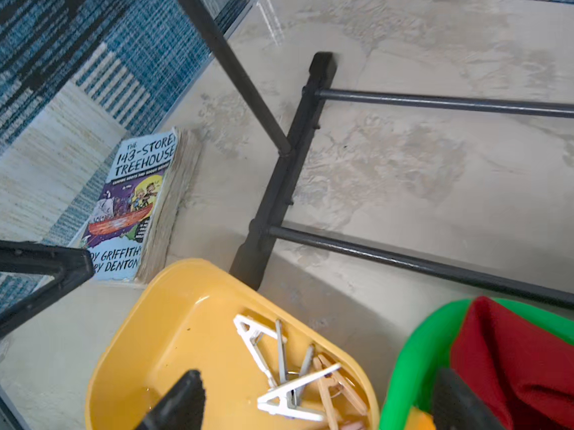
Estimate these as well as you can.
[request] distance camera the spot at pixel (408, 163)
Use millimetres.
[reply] 373 millimetres.
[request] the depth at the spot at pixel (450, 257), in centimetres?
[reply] 32.0 centimetres.
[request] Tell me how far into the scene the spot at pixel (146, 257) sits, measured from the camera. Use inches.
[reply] 15.9 inches.
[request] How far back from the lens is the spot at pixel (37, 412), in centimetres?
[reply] 41.9 centimetres.
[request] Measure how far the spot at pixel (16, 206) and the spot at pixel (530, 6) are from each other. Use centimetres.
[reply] 72.7 centimetres.
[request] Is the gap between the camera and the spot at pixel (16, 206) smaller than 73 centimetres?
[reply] Yes.
